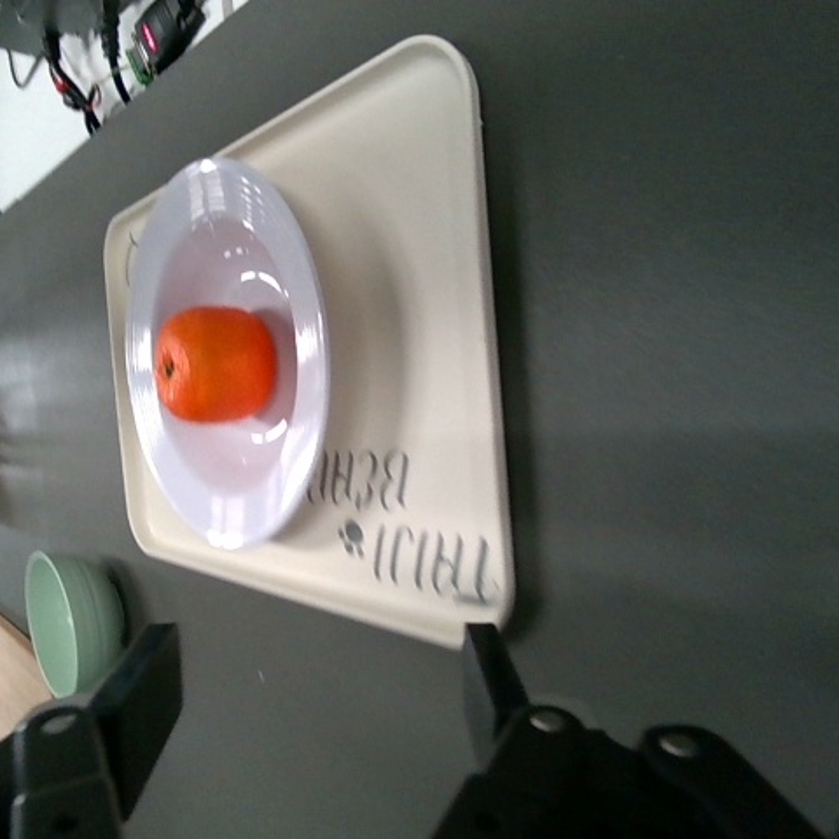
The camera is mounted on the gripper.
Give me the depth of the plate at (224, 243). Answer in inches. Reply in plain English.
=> The plate at (224, 243) lies at roughly 16.2 in from the camera.
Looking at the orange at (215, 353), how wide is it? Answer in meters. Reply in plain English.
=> The estimated width of the orange at (215, 353) is 0.068 m.
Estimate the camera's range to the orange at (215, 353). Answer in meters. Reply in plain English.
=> Looking through the camera, the orange at (215, 353) is about 0.366 m away.
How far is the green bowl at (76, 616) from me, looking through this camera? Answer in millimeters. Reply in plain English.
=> From the viewpoint of this photo, the green bowl at (76, 616) is 564 mm away.
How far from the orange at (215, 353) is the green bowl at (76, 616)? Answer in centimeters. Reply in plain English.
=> The 3D distance between the green bowl at (76, 616) and the orange at (215, 353) comes to 32.3 cm.
